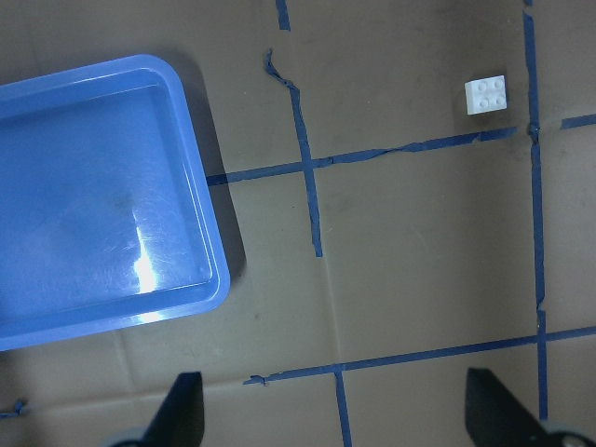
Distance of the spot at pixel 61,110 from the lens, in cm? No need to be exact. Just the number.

44

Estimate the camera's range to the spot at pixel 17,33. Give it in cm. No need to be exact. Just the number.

43

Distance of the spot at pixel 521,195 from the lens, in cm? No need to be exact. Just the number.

46

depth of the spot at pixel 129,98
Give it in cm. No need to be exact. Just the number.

44

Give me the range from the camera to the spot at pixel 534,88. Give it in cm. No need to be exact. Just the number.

43

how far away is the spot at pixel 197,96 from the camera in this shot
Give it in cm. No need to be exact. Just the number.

44

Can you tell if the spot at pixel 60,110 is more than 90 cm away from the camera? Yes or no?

no

